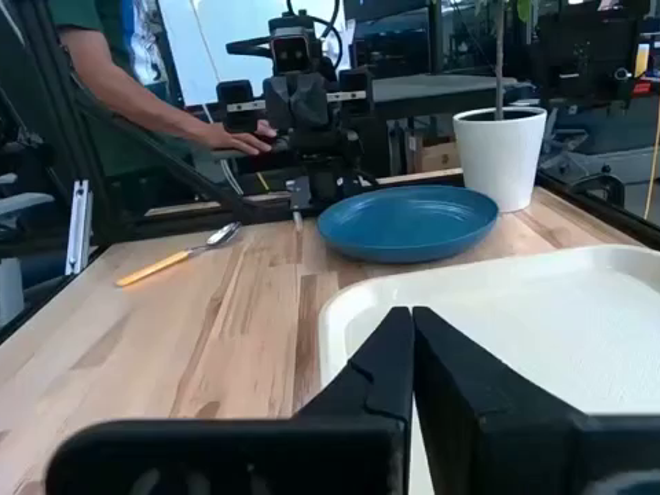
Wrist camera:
Operator: If I'm looking through this camera, how far away is the tray at (626,330)?
Robot: 37.5 cm
Operator: Do we move right or left to line up with the tray at (626,330)?
Robot: right
Operator: For the tool to point directly at the tray at (626,330), does it move up or down in the camera picture?
Robot: down
